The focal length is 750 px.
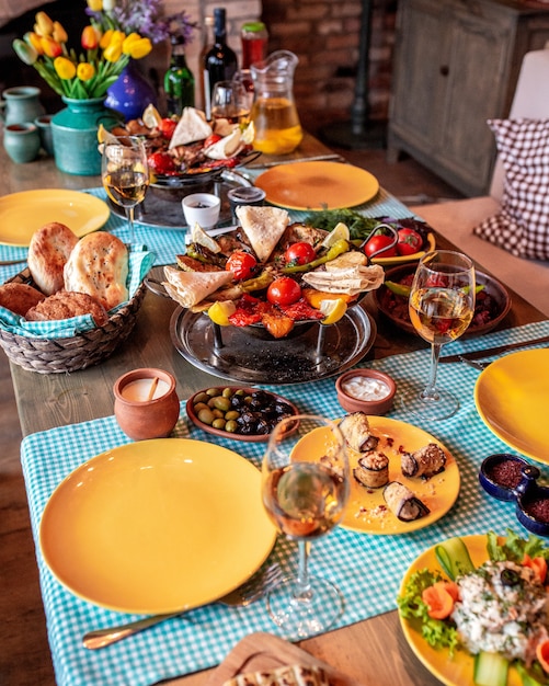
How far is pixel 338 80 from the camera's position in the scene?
4.69m

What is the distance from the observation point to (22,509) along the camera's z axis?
84.0 inches

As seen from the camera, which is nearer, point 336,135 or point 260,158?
point 260,158

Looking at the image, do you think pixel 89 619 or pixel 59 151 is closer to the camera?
pixel 89 619

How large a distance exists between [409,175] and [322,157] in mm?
2193

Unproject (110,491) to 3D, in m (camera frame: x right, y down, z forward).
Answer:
(-0.23, 0.21, 1.06)

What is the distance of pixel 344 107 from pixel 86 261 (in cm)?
377

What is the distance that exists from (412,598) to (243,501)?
28cm

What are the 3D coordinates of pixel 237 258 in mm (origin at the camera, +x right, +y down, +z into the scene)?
(-68, -155, 1362)

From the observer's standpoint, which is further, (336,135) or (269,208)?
(336,135)

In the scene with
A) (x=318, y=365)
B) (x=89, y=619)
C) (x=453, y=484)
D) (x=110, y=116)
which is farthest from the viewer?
(x=110, y=116)

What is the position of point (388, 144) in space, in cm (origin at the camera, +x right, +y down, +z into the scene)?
(69, -121, 455)

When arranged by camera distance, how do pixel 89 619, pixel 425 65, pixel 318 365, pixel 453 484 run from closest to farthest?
pixel 89 619 < pixel 453 484 < pixel 318 365 < pixel 425 65

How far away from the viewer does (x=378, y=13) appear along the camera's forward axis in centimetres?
452

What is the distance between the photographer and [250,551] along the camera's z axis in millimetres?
958

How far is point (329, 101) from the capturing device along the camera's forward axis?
475cm

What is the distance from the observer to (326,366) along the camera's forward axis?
133 cm

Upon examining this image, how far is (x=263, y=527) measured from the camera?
991mm

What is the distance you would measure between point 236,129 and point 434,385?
1.01 metres

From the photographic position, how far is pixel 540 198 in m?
2.31

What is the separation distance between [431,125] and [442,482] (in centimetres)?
340

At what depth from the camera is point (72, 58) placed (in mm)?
2176

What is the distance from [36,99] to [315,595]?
1944mm
